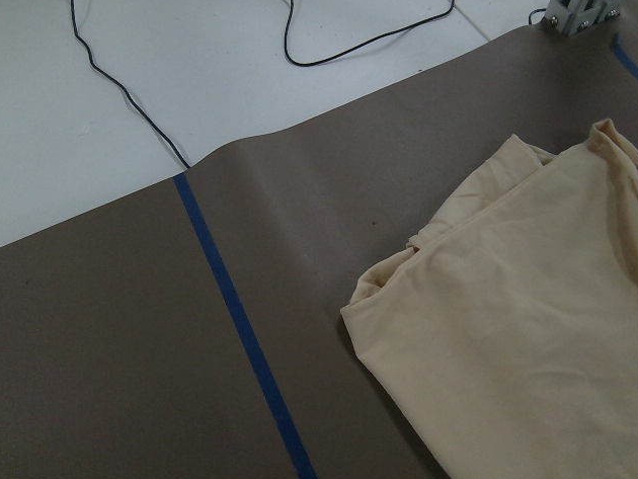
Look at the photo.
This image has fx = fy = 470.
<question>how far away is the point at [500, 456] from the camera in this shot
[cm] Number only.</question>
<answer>27.9</answer>
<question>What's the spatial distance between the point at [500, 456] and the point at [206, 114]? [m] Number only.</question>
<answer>0.459</answer>
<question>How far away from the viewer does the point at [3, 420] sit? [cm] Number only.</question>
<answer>30.5</answer>
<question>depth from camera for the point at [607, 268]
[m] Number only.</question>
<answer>0.330</answer>
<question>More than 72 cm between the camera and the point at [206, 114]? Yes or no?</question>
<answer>no</answer>
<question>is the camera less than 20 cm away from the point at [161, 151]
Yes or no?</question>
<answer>no</answer>
